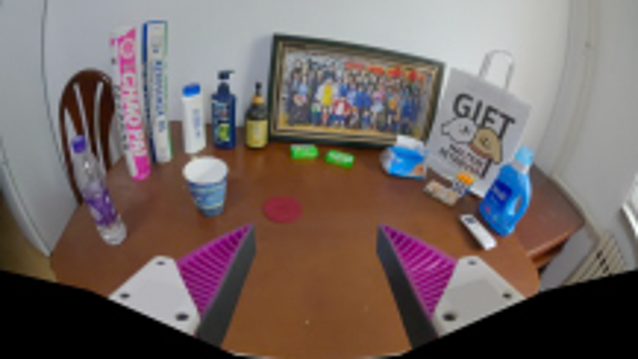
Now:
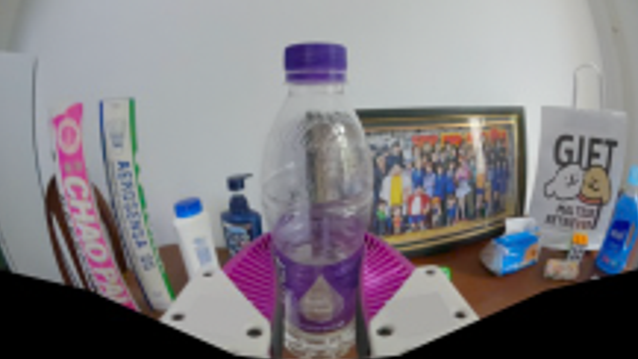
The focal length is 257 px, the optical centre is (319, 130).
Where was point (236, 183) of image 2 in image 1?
[224, 75]
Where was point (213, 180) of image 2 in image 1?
[205, 73]
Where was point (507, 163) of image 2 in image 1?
[419, 99]
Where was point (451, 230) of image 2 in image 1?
[364, 134]
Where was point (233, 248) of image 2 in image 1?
[216, 117]
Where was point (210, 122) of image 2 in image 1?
[208, 32]
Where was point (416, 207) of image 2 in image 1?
[339, 109]
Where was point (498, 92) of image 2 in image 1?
[429, 46]
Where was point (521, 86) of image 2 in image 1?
[455, 48]
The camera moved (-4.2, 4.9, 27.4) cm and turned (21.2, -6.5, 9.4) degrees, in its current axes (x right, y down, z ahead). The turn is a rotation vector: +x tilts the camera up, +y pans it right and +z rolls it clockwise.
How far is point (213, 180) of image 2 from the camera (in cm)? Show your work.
In image 1: (205, 73)
Lens distortion: too large to triangulate
Estimated depth ≈ 58.1 cm
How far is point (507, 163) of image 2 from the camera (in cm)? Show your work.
In image 1: (419, 99)
Lens distortion: too large to triangulate
Estimated depth ≈ 54.7 cm
